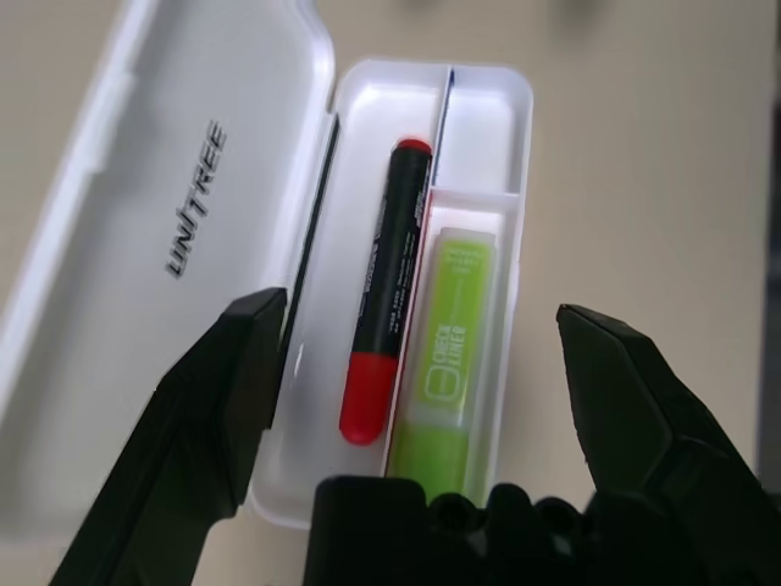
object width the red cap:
16 mm
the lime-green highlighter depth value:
179 mm
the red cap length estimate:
34 mm
